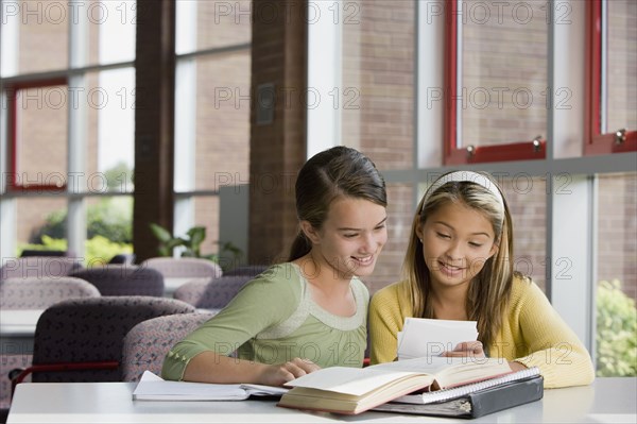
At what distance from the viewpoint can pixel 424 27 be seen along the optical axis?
8.59 metres

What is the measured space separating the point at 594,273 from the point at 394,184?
2.32 m

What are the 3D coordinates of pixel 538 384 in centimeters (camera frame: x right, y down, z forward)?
(39, 30, 277)

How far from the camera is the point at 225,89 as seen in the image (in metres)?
12.9

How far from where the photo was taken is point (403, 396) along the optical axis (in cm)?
255

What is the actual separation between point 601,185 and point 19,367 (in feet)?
8.91

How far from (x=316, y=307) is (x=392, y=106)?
583 cm

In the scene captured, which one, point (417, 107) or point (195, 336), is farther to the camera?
point (417, 107)

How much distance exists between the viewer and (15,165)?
1642cm

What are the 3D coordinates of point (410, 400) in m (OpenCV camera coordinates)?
(0.15, 0.30, 2.53)

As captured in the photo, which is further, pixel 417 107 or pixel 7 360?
pixel 417 107

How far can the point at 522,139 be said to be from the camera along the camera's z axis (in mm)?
7464

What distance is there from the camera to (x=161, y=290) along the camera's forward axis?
23.4 ft

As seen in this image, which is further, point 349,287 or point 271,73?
point 271,73

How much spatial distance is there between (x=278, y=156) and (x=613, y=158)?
3.96 m

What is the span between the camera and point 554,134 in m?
6.83

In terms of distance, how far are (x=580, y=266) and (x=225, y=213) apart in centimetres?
465

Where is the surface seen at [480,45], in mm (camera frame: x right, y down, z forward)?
(828, -852, 8019)

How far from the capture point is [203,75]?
13.4m

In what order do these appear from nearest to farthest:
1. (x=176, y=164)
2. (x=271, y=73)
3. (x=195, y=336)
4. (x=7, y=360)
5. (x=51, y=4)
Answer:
(x=195, y=336) → (x=7, y=360) → (x=271, y=73) → (x=176, y=164) → (x=51, y=4)

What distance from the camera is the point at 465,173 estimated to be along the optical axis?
11.5 ft

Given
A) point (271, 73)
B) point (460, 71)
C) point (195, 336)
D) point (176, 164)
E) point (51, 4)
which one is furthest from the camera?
point (51, 4)

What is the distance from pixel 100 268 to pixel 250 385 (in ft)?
14.8
